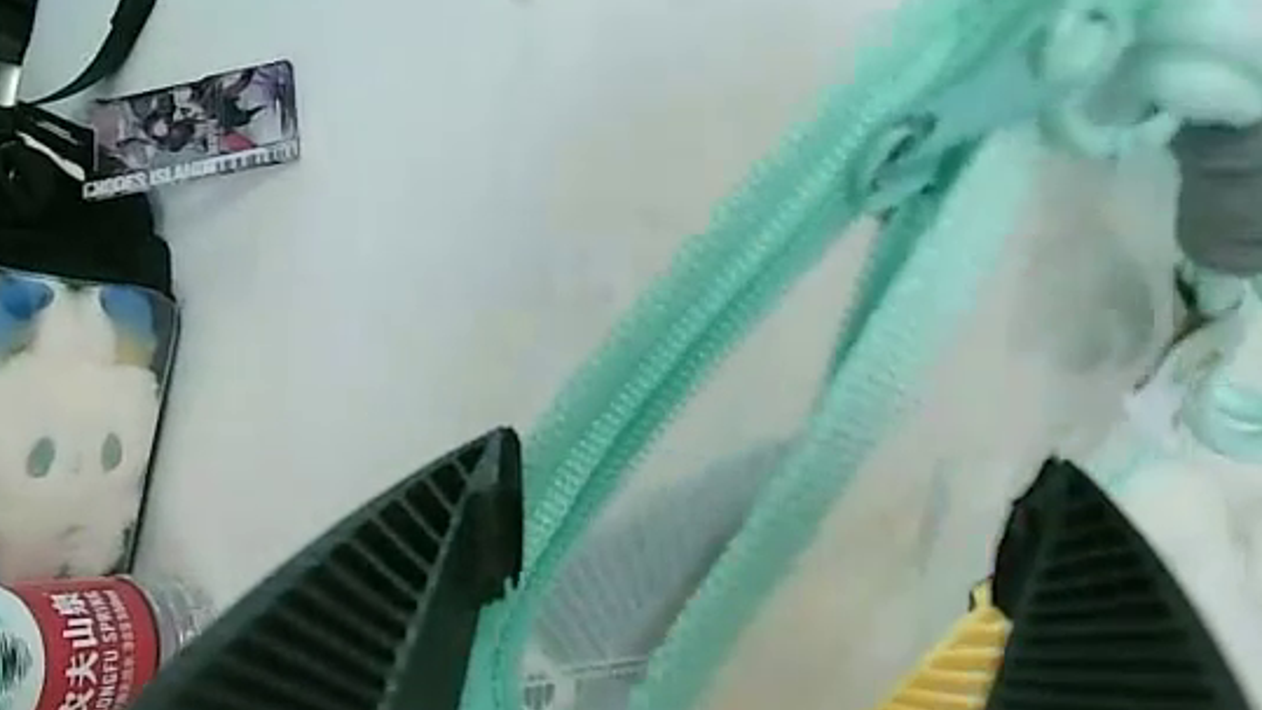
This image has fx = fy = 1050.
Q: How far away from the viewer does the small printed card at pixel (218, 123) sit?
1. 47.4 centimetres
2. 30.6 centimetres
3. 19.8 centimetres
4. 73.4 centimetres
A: 1
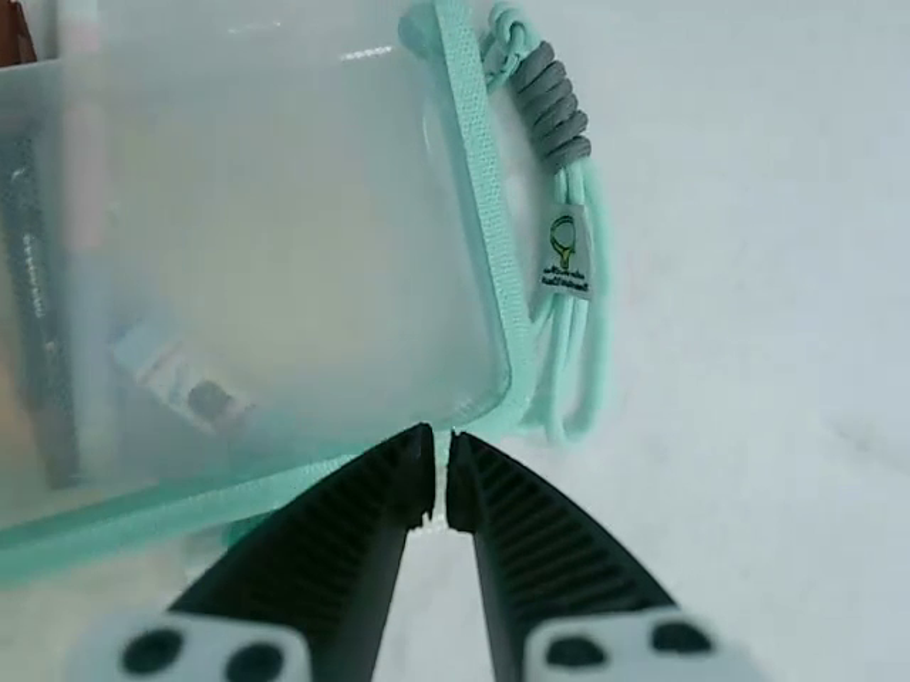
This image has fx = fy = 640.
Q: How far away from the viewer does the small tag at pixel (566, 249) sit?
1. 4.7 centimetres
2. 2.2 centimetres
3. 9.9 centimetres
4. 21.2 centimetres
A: 4
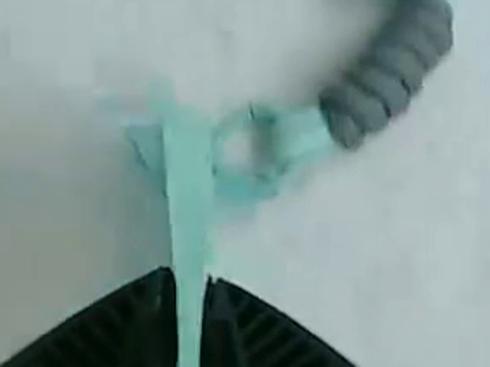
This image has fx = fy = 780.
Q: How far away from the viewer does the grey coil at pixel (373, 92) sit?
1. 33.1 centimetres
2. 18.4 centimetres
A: 2
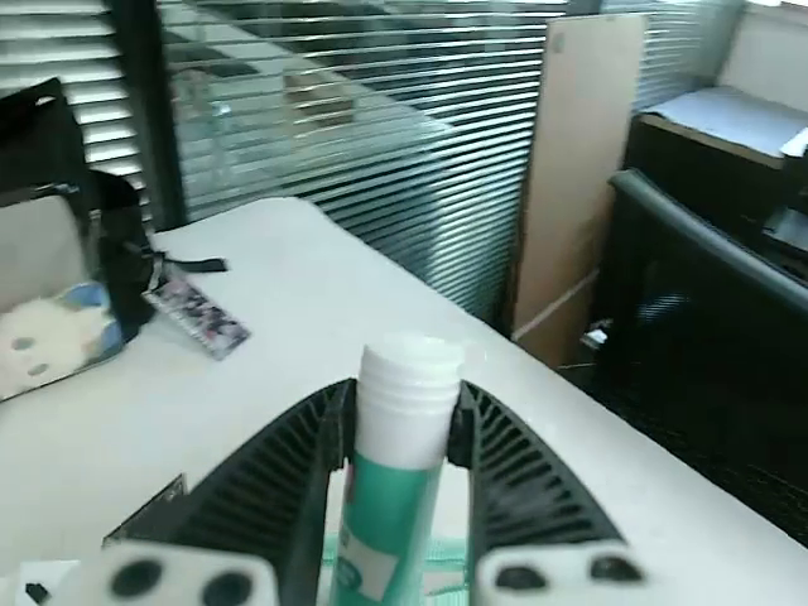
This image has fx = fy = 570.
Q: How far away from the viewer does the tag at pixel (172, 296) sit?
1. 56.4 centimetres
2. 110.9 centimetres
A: 1
